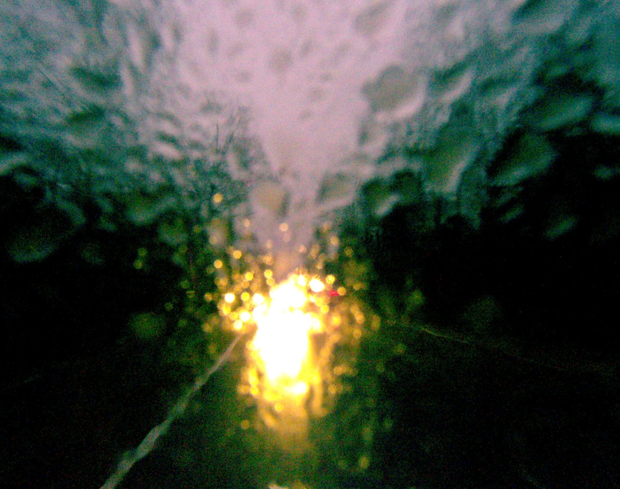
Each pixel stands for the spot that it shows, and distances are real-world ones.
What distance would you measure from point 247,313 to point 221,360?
18452 millimetres

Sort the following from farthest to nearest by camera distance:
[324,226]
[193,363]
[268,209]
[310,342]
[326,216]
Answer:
[324,226]
[326,216]
[268,209]
[310,342]
[193,363]

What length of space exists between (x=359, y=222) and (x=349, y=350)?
59071mm

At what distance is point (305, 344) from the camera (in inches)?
459

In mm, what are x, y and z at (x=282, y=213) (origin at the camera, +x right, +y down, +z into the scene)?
(-3061, -3330, 42152)

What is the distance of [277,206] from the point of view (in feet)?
128

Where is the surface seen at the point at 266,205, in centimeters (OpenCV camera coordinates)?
(-484, -418, 4336)

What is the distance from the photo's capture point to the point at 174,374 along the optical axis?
7917mm

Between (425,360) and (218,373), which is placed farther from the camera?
(425,360)

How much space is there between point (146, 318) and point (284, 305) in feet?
30.6

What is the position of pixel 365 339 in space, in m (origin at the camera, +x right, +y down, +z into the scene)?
(1.76, 3.04, 12.34)

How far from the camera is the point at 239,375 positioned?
7.36m

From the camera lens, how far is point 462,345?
1145cm

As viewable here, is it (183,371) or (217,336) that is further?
(217,336)

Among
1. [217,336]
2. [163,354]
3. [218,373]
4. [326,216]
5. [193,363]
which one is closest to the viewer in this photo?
[218,373]

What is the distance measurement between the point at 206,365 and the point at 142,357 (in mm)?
2624

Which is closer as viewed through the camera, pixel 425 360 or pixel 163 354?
pixel 425 360

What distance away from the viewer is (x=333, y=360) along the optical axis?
890 cm

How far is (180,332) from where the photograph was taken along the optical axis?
53.5 ft

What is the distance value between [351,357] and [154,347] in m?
6.78

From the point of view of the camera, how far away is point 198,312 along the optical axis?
40577 millimetres

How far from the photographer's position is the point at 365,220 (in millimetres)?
74632

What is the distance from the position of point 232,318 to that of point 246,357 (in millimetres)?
14140
